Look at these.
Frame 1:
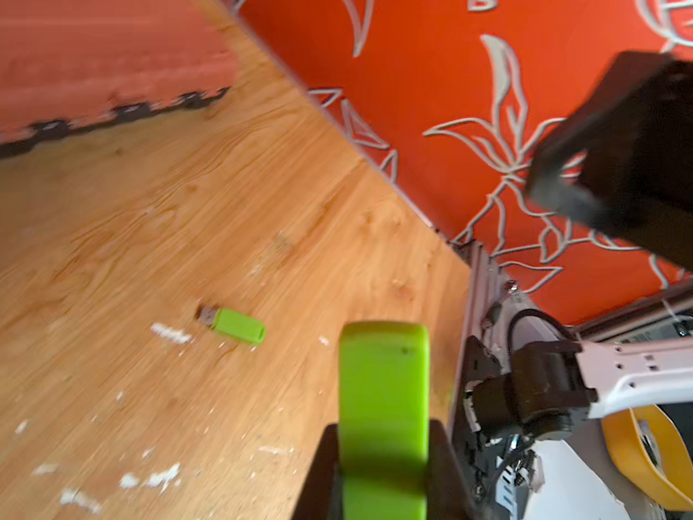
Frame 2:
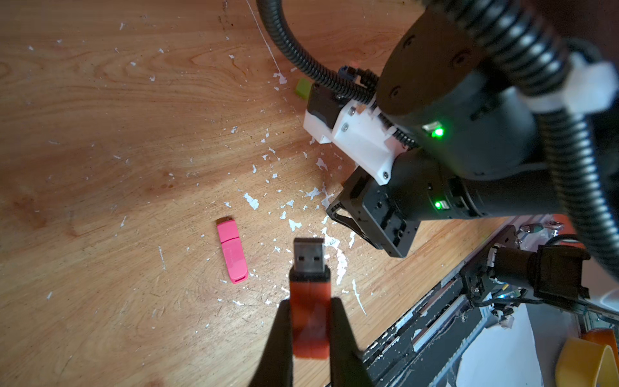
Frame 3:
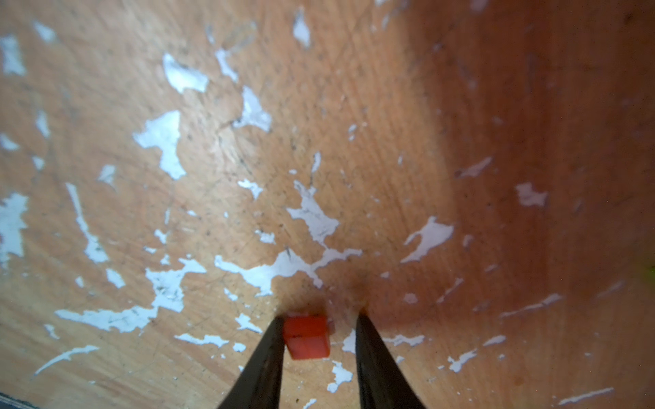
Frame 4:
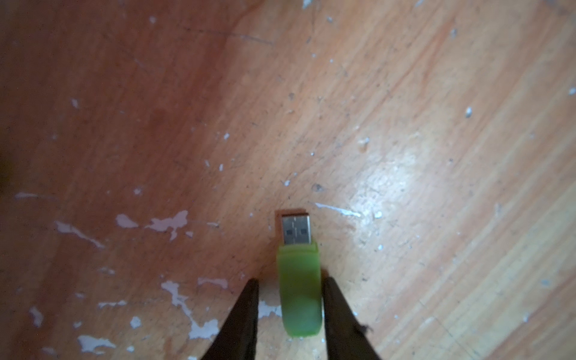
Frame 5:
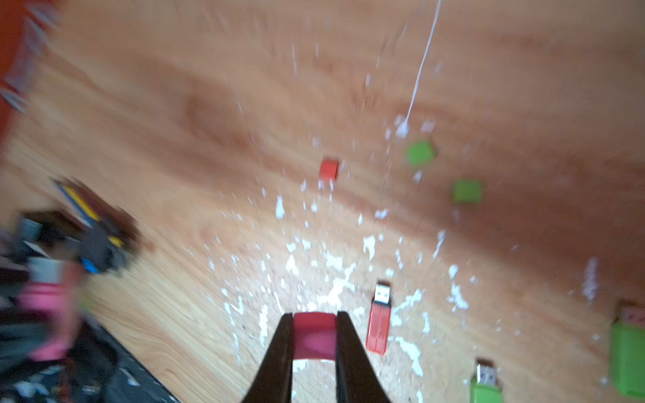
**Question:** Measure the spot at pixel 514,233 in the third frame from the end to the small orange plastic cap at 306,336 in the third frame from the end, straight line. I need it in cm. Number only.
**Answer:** 8.0

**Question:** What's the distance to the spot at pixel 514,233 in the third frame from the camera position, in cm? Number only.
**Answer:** 7.2

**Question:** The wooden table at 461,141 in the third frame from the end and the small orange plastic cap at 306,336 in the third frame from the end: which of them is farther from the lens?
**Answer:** small orange plastic cap

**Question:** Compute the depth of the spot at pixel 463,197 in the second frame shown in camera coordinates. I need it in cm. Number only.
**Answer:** 15.5

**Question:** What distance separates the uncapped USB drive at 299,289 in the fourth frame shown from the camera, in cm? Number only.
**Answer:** 8.5

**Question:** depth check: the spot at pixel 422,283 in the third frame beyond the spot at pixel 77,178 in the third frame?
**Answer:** Yep

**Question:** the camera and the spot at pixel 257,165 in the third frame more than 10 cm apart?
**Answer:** Nope

